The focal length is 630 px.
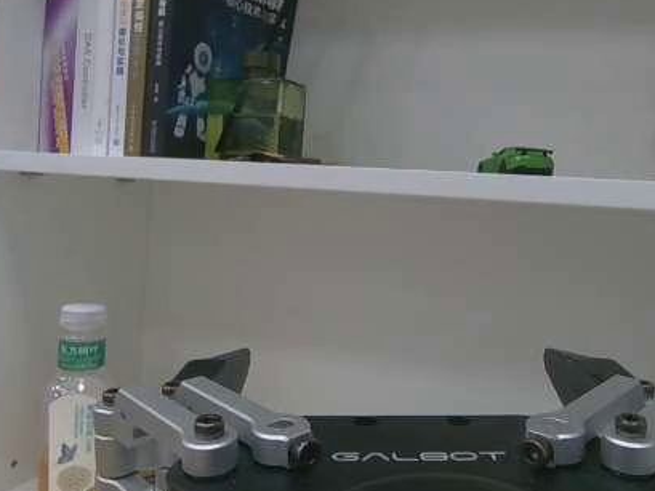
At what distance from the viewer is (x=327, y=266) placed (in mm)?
732

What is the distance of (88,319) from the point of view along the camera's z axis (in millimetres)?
601

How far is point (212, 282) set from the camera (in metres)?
0.80

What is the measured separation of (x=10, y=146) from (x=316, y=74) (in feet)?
1.08

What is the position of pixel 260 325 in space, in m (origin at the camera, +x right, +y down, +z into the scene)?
(-0.080, 0.096, 0.771)

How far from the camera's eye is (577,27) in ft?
2.01

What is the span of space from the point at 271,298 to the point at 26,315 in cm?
26.1

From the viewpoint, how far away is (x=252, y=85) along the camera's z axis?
0.62 metres

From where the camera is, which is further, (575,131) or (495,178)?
(575,131)

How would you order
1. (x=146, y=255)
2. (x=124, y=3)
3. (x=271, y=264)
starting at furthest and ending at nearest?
(x=146, y=255) → (x=271, y=264) → (x=124, y=3)

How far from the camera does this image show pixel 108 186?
75.8cm

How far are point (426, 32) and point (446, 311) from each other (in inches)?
12.03

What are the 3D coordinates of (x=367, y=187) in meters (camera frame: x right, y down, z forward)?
(0.030, -0.043, 0.459)

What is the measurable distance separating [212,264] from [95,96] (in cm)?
25.6

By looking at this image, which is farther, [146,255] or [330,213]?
[146,255]

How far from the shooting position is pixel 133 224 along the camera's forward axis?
805 millimetres

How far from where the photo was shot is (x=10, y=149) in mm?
630

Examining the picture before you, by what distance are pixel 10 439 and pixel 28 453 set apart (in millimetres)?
30

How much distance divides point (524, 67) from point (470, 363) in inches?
12.54

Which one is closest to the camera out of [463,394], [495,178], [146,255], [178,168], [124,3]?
[495,178]

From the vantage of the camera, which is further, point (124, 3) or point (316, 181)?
point (124, 3)

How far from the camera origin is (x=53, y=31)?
644 millimetres

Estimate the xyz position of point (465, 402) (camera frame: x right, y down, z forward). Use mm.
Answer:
(149, 168, 677)
